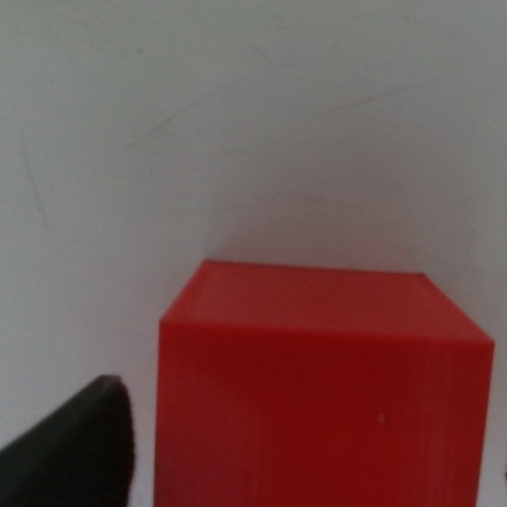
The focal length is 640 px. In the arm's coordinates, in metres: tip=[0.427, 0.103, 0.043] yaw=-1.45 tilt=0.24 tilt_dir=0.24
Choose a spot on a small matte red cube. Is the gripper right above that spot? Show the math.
Small matte red cube: pixel (324, 365)
Spot straight below the gripper: (324, 421)
Gap right in the image: about -0.001 m
Gap up in the image: about 0.016 m
Image right, in the arm's axes = (cos(yaw), sin(yaw)) = (cos(-1.45), sin(-1.45)) = (0.121, -0.993)
Image up, in the arm's axes = (-sin(yaw), cos(yaw)) = (0.993, 0.121)
Move = gap right * image right + gap up * image up = -0.001 * (0.121, -0.993) + 0.016 * (0.993, 0.121) = (0.016, 0.003) m
New position = tip + move = (0.427, 0.103) + (0.016, 0.003) = (0.443, 0.106) m
Distance to move = sqrt(0.016^2 + 0.003^2) = 0.016 m
Lined up (within 0.02 m)? 0.016 < 0.02, so yes
